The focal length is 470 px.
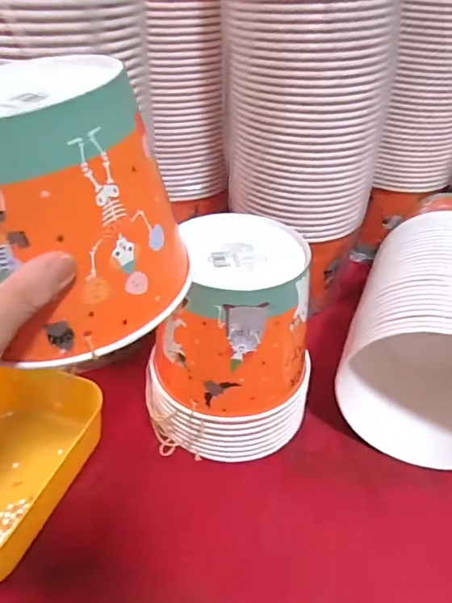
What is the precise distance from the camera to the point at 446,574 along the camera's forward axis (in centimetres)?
38.5

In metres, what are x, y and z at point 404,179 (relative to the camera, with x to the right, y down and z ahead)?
(0.265, -0.181, 0.700)

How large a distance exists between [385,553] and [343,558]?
0.04 meters

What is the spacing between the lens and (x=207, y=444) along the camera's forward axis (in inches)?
18.02

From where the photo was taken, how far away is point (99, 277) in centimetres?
26.1

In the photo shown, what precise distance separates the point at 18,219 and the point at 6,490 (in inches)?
12.19

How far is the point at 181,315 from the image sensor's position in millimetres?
395

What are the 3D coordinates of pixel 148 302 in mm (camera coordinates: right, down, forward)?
(-47, 1, 288)

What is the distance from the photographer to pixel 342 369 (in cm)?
44.9

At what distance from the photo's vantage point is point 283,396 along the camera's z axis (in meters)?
0.44

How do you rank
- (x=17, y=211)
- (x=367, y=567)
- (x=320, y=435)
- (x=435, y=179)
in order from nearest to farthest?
(x=17, y=211) → (x=367, y=567) → (x=320, y=435) → (x=435, y=179)

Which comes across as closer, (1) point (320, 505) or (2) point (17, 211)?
(2) point (17, 211)

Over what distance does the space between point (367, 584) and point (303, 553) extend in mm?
53

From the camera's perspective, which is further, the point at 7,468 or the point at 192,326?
the point at 7,468

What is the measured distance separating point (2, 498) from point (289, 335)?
0.30 meters

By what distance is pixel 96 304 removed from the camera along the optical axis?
0.27m

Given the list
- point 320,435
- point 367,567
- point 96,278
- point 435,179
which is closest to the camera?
point 96,278

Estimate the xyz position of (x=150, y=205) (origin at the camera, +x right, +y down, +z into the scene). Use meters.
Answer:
(-0.044, -0.056, 0.277)

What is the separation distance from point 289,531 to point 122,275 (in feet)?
0.92

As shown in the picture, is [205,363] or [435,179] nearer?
[205,363]

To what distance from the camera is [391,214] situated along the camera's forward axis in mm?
719

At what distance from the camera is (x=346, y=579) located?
37.9 centimetres

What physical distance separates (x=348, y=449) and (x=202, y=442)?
0.14 metres
